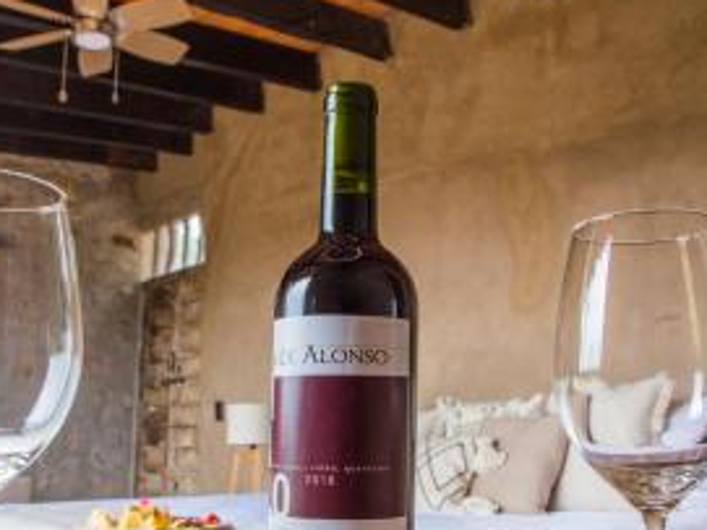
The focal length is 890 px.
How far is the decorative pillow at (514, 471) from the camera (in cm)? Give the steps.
Opposite edges: (518, 417), (518, 514)
Physical size ≈ 29.9 cm
Size in pixels = 514 - 417 = 97 px
Depth = focal length · physical size / size in pixels = 890 · 29.9 / 97 = 274.3 cm
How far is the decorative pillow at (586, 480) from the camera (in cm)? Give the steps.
Opposite edges: (552, 509), (634, 509)
Physical size ≈ 25.2 cm
Size in pixels = 634 - 552 = 82 px
Depth = focal length · physical size / size in pixels = 890 · 25.2 / 82 = 273.5 cm
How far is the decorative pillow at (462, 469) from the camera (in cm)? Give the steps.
Opposite edges: (420, 461), (504, 461)
Physical size ≈ 27.6 cm
Size in pixels = 504 - 420 = 84 px
Depth = focal length · physical size / size in pixels = 890 · 27.6 / 84 = 292.4 cm
